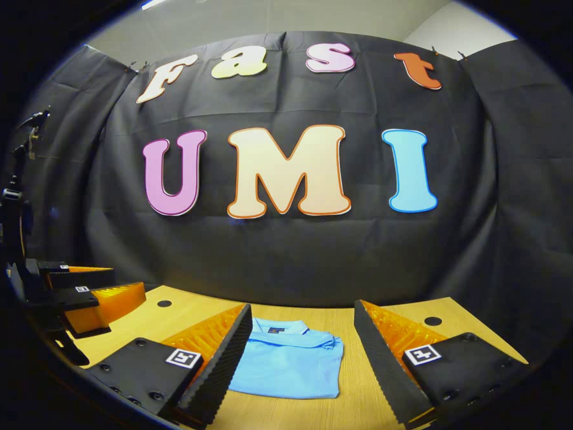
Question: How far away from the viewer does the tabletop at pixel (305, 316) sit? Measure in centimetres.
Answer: Its depth is about 53.2 cm.

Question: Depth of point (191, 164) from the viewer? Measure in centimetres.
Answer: It's 57.3 cm away.

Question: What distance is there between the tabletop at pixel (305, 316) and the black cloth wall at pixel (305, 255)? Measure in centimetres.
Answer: 21.0 cm

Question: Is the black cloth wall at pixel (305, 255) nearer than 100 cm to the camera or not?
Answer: yep

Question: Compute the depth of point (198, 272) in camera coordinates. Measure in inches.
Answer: About 24.5 in from the camera.

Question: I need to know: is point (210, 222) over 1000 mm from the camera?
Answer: nope

